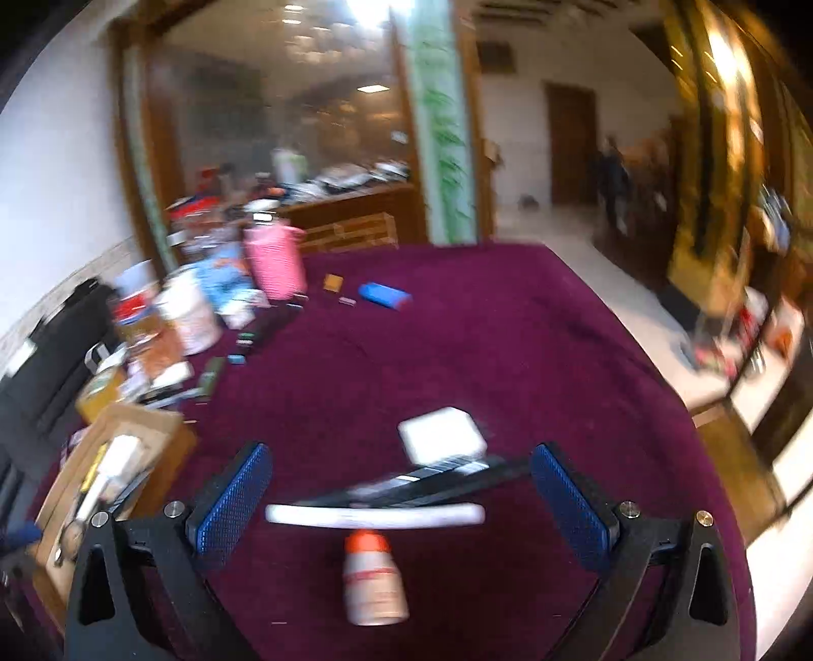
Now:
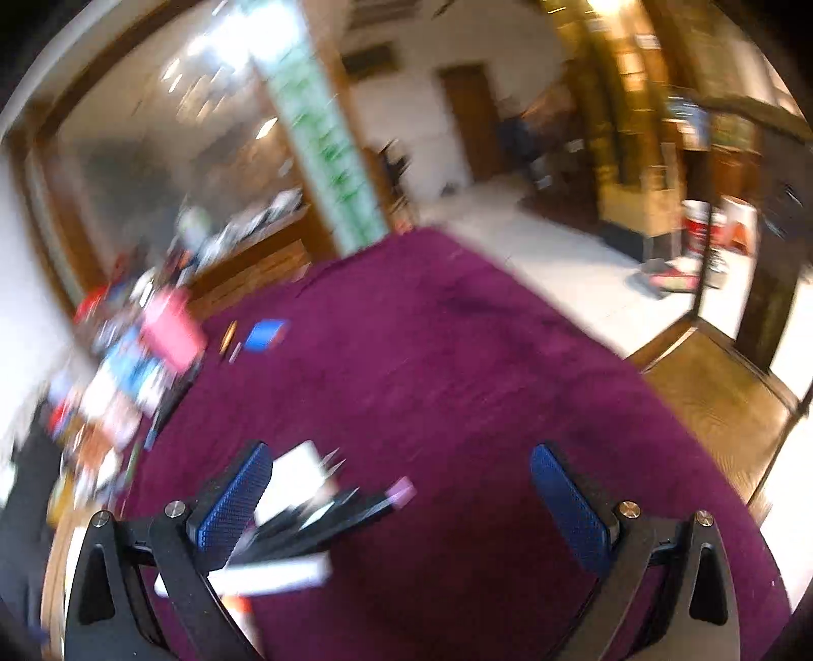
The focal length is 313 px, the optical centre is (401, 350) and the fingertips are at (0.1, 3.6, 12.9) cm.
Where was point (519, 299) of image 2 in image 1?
[623, 339]
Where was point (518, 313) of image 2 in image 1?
[619, 352]
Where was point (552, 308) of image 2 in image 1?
[648, 359]
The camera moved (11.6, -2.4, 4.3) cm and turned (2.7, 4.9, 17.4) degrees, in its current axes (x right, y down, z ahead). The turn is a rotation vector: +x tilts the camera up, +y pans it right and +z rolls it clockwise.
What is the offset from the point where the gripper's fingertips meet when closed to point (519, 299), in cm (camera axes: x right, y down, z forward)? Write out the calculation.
In image 1: (623, 339)
Lens distortion: too large to triangulate
Depth by eye ≈ 29.4 cm
Right of the camera ≈ 11.8 cm
Down from the camera ≈ -5.1 cm
Offset = (right, down, depth) - fingertips = (11.8, -5.1, 29.4) - (0.1, 3.6, 12.9) = (11.7, -8.7, 16.5) cm
Would closing now pinch that exact spot? no
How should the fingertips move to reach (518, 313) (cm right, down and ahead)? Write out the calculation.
In image 1: (619, 352)
Lens distortion: too large to triangulate
Depth by eye ≈ 27.8 cm
Right of the camera ≈ 11.0 cm
Down from the camera ≈ -3.4 cm
Offset = (right, down, depth) - fingertips = (11.0, -3.4, 27.8) - (0.1, 3.6, 12.9) = (10.9, -7.0, 14.9) cm
Would closing now pinch that exact spot? no
